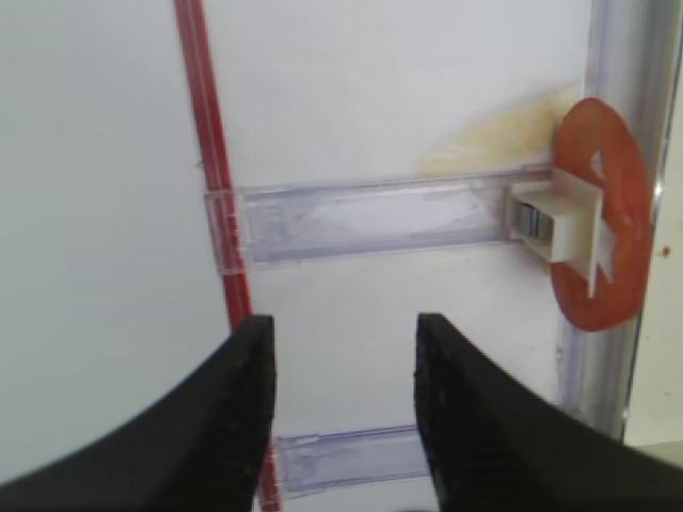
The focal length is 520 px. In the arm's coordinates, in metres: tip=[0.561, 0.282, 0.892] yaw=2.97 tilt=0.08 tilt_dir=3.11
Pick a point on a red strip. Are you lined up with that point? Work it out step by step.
Red strip: pixel (231, 288)
Spot straight below the gripper: (320, 198)
Offset right in the picture ≈ -0.043 m
Offset up in the picture ≈ -0.043 m
Picture right, in the arm's axes = (cos(yaw), sin(yaw)) = (cos(2.97), sin(2.97)) = (-0.985, 0.171)
Picture up, in the arm's axes = (-sin(yaw), cos(yaw)) = (-0.171, -0.985)
Move = offset right * picture right + offset up * picture up = -0.043 * (-0.985, 0.171) + (-0.043) * (-0.171, -0.985) = (0.050, 0.035) m
Target = tip + move = (0.561, 0.282) + (0.050, 0.035) = (0.611, 0.317) m
Distance to move = sqrt(0.050^2 + 0.035^2) = 0.061 m
Lined up (within 0.02 m)? 0.061 >= 0.02, so no
